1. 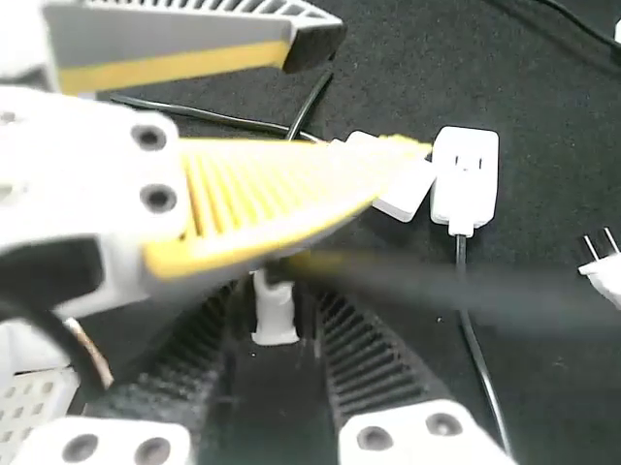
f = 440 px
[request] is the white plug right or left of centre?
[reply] right
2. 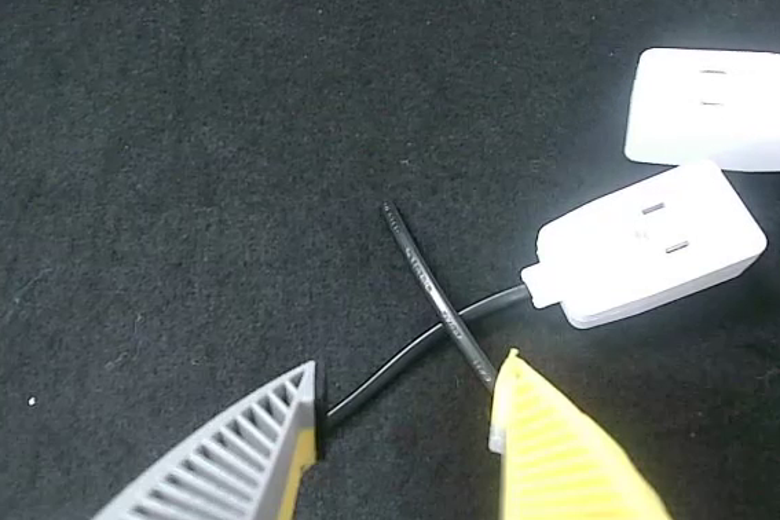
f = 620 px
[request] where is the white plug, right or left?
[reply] right
